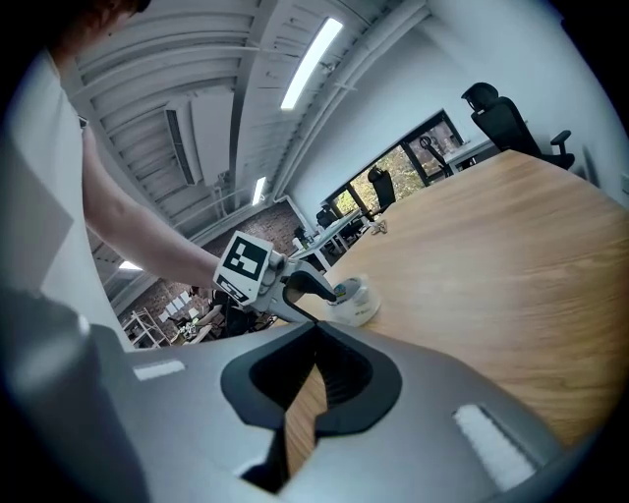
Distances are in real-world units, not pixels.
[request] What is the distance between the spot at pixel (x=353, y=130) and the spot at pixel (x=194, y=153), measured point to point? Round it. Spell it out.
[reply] two hundred fifty-two centimetres
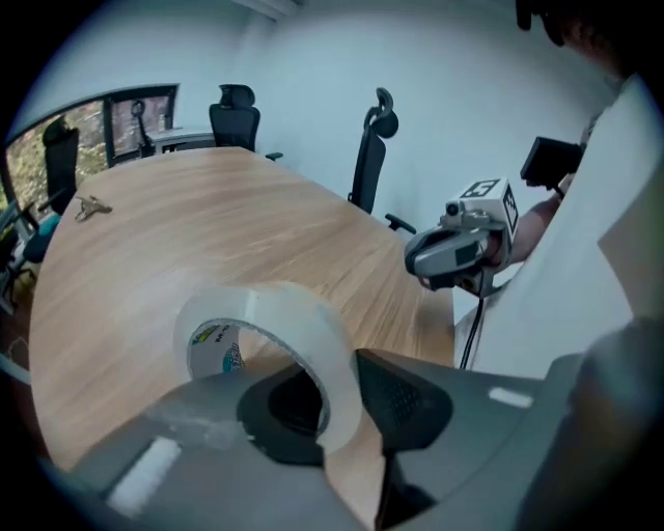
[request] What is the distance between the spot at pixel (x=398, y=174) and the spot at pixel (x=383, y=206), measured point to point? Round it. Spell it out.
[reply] twenty-nine centimetres
